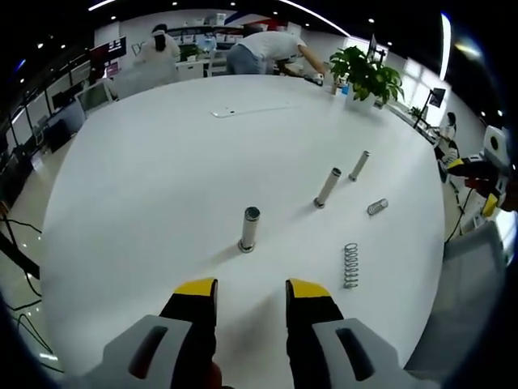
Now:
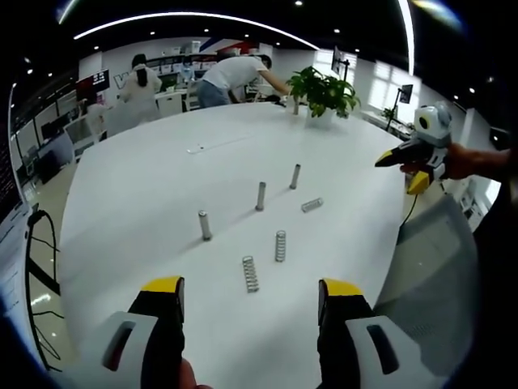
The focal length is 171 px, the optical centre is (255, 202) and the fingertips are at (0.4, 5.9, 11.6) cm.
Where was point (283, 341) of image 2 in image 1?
out of view
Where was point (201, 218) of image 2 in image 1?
[248, 221]
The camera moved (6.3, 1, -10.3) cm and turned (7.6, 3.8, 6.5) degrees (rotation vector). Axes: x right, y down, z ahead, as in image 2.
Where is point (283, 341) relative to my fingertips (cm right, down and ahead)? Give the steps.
In image 1: out of view, so can't triangulate
Estimated depth ~ 15.5 cm
Right of the camera ~ 3.5 cm
Down from the camera ~ 16.9 cm
From the fingertips = (right, down, depth) - fingertips = (3.5, 16.9, 15.5) - (0.4, 5.9, 11.6) = (3.1, 11.0, 3.9) cm
Between the fingers? no
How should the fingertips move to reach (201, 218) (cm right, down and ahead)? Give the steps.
In image 1: (248, 221)
Lens distortion: small
Without the rotation = (248, 221) rotated by (-7.6, -3.8, -6.5) degrees = (240, 246)
Disparity in x = 240 - 201 = 39 px
Pixels from centre = 240 - 255 = -15 px
Depth = (focal length * move right - pixels from centre * move ahead) / disparity = (171 * 6.3 - (-15) * (-10.3)) / 39 = (1077.3 - 154.5) / 39 = 922.8 / 39 = 23.7 cm
Right of the camera ~ -7.7 cm
Down from the camera ~ 2.3 cm
From the fingertips = (right, down, depth) - fingertips = (-7.7, 2.3, 23.7) - (0.4, 5.9, 11.6) = (-8.1, -3.6, 12.1) cm
Between the fingers? no
